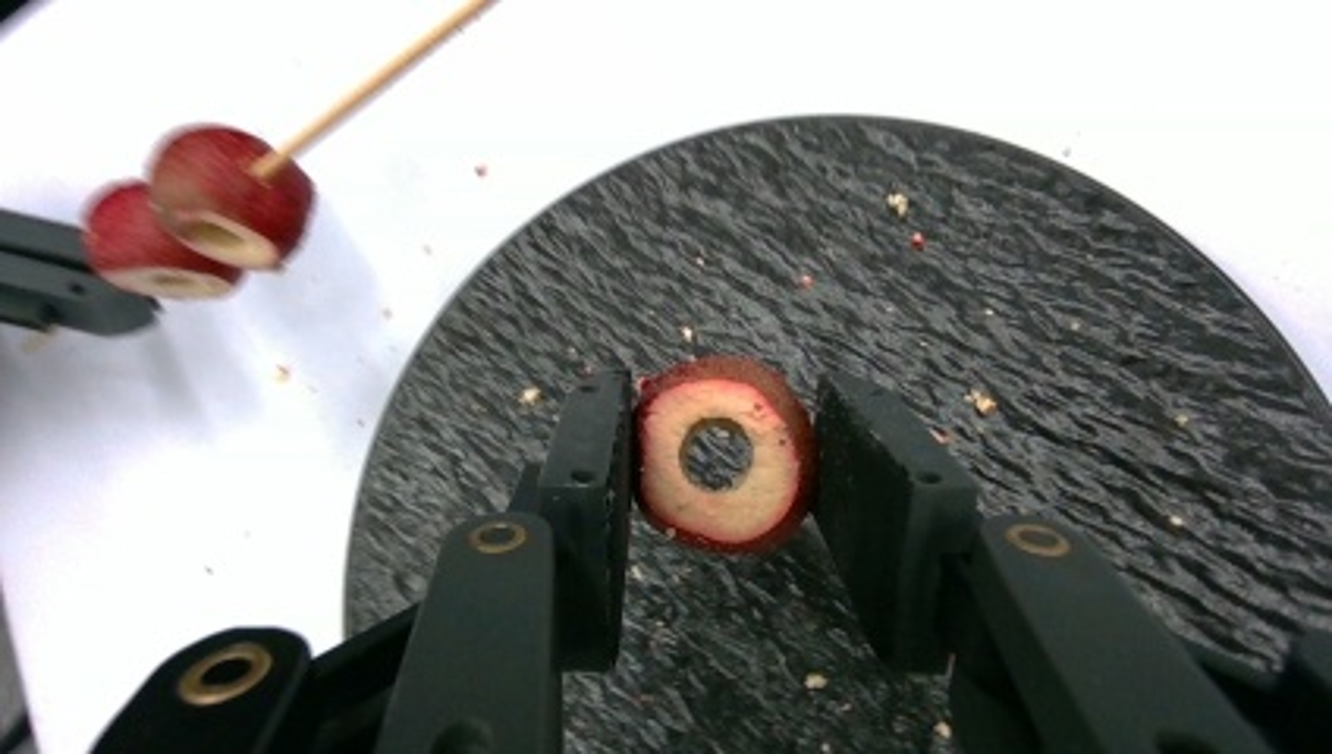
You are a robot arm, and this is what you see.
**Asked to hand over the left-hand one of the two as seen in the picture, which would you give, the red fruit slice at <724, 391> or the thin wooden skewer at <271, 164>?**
the thin wooden skewer

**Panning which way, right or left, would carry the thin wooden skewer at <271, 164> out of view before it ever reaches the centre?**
right

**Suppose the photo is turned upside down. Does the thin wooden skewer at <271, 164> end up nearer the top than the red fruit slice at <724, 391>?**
no

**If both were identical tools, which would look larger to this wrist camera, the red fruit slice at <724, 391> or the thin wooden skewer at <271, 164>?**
the red fruit slice

